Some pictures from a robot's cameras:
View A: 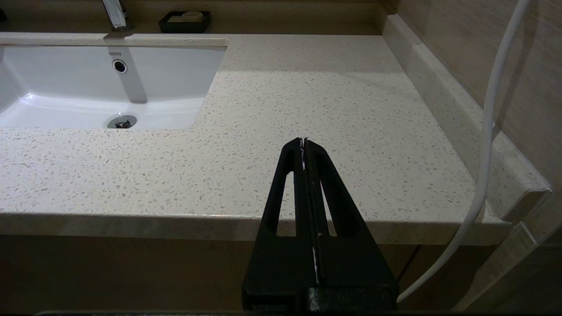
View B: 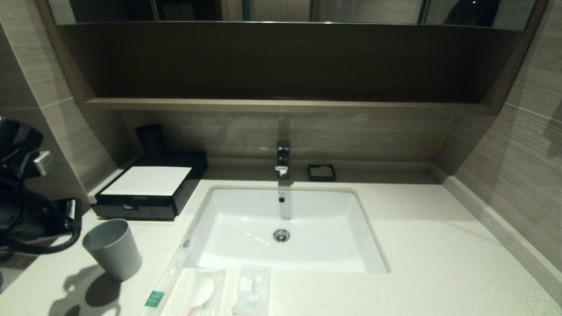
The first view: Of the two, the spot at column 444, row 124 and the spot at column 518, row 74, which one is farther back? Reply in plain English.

I'd go with the spot at column 444, row 124.

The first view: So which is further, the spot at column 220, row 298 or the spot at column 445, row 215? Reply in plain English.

the spot at column 220, row 298

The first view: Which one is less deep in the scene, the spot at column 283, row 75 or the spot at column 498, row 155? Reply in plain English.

The spot at column 498, row 155 is the nearer one.

